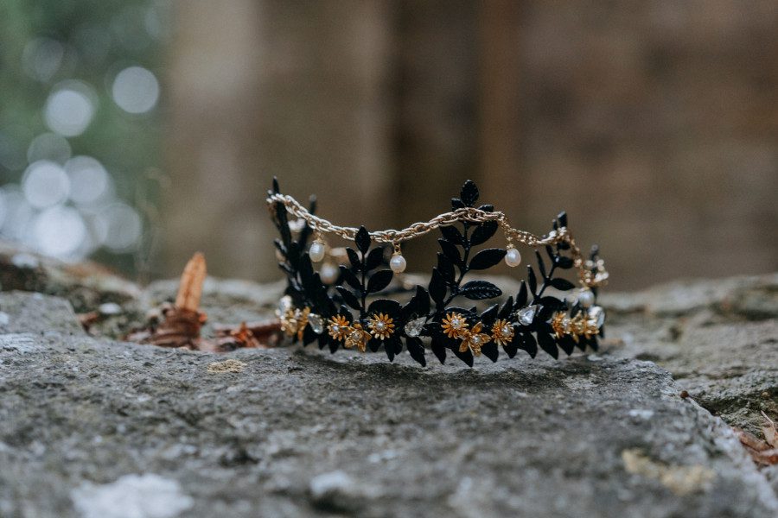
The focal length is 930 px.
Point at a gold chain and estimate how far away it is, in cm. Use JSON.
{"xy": [436, 224], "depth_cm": 39.9}
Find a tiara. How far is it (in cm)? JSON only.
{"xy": [446, 293], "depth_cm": 41.9}
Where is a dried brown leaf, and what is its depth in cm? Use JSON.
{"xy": [192, 284], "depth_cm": 45.3}
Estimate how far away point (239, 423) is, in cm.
33.5
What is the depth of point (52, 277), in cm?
49.5
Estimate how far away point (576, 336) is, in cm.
42.3
